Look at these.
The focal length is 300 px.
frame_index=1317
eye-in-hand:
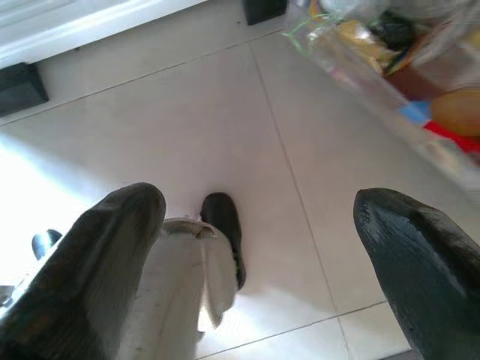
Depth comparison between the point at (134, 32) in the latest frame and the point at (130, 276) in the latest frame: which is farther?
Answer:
the point at (134, 32) in the latest frame
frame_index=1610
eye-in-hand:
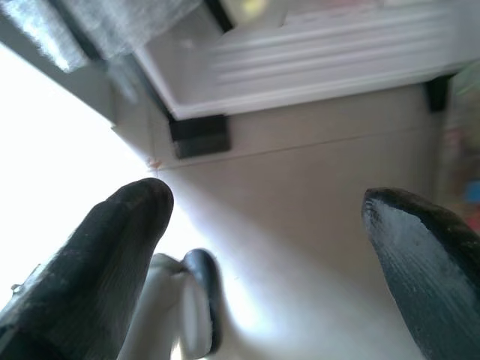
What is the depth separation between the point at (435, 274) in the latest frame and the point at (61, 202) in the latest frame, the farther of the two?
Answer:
about 56.3cm
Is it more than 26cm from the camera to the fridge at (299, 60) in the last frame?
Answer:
yes
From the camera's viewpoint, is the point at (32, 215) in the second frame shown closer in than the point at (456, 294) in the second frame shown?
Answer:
no
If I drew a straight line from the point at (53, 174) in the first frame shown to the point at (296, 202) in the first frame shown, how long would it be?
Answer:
about 52.1cm
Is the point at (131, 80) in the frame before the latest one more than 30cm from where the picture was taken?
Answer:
yes
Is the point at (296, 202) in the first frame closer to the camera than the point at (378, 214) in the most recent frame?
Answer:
no
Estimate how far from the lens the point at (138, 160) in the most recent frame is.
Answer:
about 63.9cm
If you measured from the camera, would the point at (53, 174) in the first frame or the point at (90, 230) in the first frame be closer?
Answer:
the point at (90, 230) in the first frame
